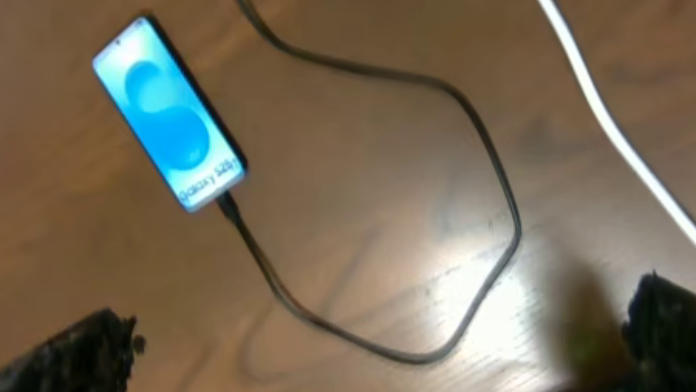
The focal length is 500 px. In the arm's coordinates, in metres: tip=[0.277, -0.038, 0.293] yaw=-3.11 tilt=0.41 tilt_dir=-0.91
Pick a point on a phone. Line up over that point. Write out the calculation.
Phone: at (149, 82)
Going straight down, the gripper lands at: (456, 160)
Offset right in the picture ≈ -0.253 m
Offset up in the picture ≈ 0.060 m
Picture right, in the arm's axes = (cos(yaw), sin(yaw)) = (cos(-3.11), sin(-3.11)) = (-1.000, -0.032)
Picture up, in the arm's axes = (-sin(yaw), cos(yaw)) = (0.032, -1.000)
Move = offset right · picture right + offset up · picture up = -0.253 · (-1.000, -0.032) + 0.060 · (0.032, -1.000) = (0.255, -0.052) m
Goal = tip + move = (0.277, -0.038) + (0.255, -0.052) = (0.532, -0.090) m
Length of the move = √(0.255² + (-0.052)²) = 0.260 m
Lined up already (within 0.02 m)? 0.260 ≥ 0.02, so no
